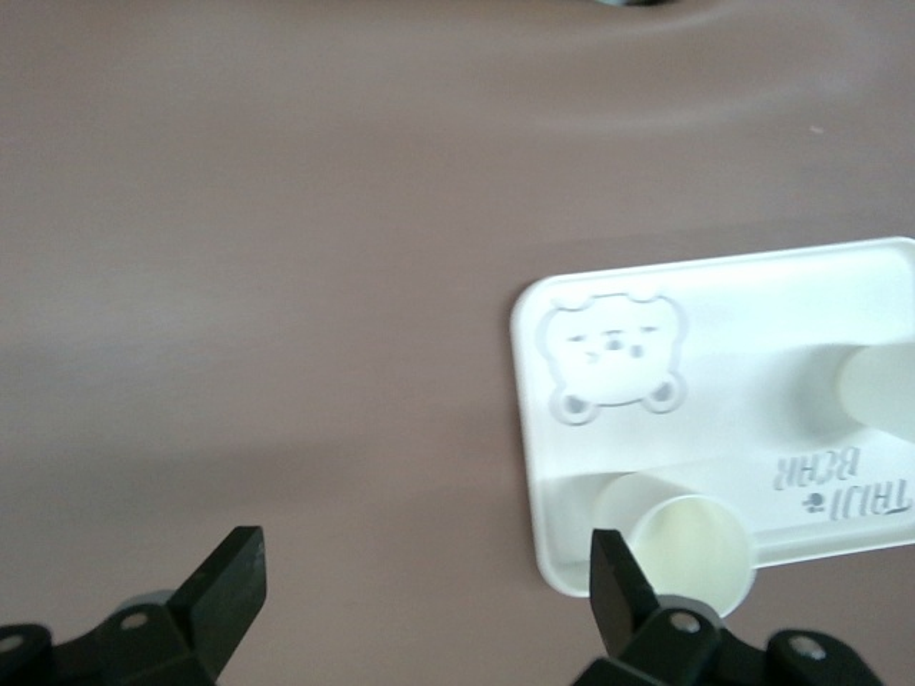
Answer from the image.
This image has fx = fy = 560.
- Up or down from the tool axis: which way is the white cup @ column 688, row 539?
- down
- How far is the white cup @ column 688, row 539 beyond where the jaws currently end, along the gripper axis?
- 7.8 inches
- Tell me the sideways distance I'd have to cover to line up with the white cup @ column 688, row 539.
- right: 6.3 inches
